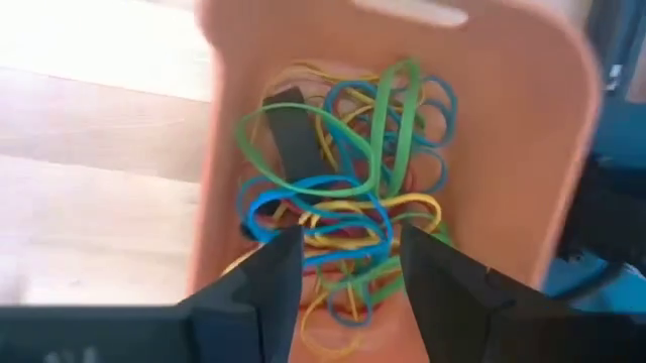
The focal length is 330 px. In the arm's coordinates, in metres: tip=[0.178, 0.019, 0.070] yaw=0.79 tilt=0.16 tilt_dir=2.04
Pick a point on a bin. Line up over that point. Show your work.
Bin: pixel (546, 131)
Going straight down, the gripper lands at: (340, 198)
Offset right in the image ≈ 0.084 m
Offset up in the image ≈ 0.033 m
Image right, in the arm's axes = (cos(yaw), sin(yaw)) = (cos(0.79), sin(0.79)) = (0.704, 0.710)
Image up, in the arm's axes = (-sin(yaw), cos(yaw)) = (-0.710, 0.704)
Move = offset right × image right + offset up × image up = 0.084 × (0.704, 0.710) + 0.033 × (-0.710, 0.704) = (0.036, 0.083) m
Target = tip + move = (0.178, 0.019) + (0.036, 0.083) = (0.214, 0.102) m
Length of the move = √(0.036² + 0.083²) = 0.090 m
Lined up to begin with (within 0.02 m)? 0.090 ≥ 0.02, so no
